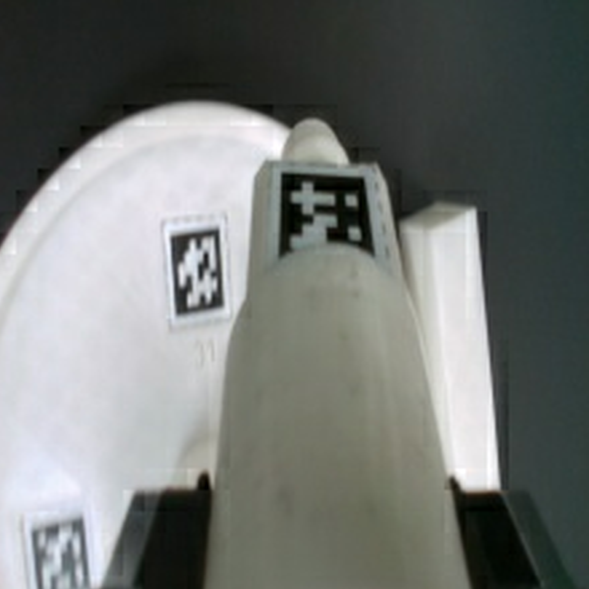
point (44, 65) depth from viewpoint - 162 mm
range point (44, 65) to point (231, 215) - 77 mm
depth of point (440, 145) - 196 mm
lens-to-point (242, 68) distance - 176 mm
point (563, 242) depth from viewpoint - 215 mm
camera-to-point (459, 178) distance - 200 mm
